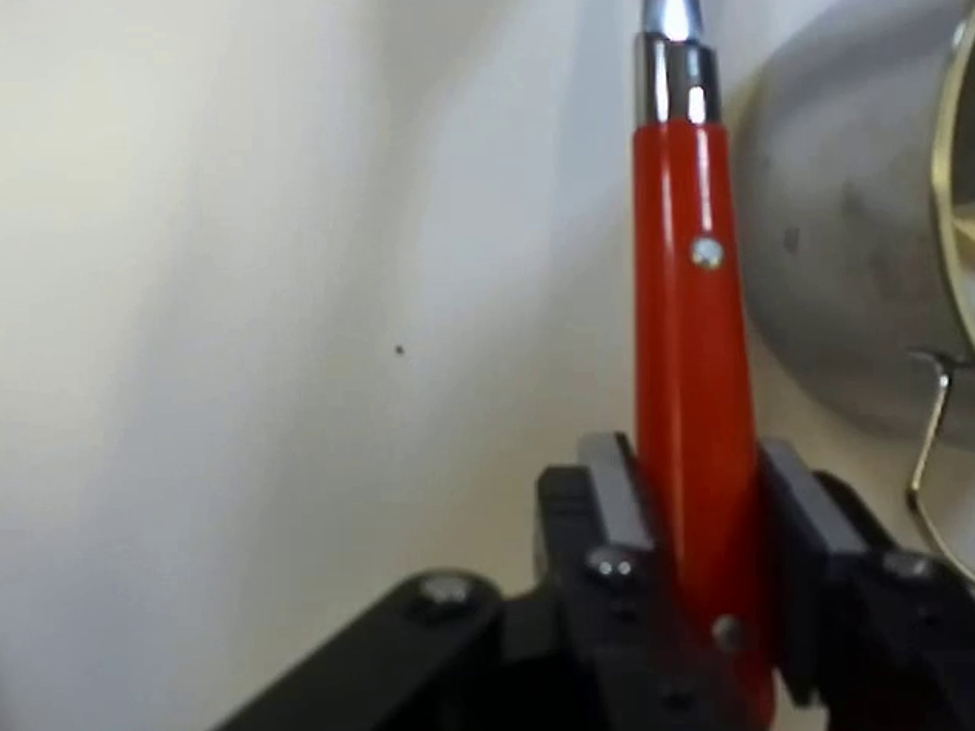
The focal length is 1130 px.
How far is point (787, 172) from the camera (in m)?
0.19
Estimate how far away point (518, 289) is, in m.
0.20
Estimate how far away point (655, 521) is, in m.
0.14
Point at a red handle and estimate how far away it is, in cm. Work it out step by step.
Pixel: (697, 411)
Opposite edges: (637, 427), (752, 418)
Size in pixels = sqrt((752 - 637)^2 + (427 - 418)^2) = 115 px
Real size ≈ 1.6 cm
Distance from the camera = focal length * real size / size in pixels = 1130 * 1.6 / 115 = 15.7 cm
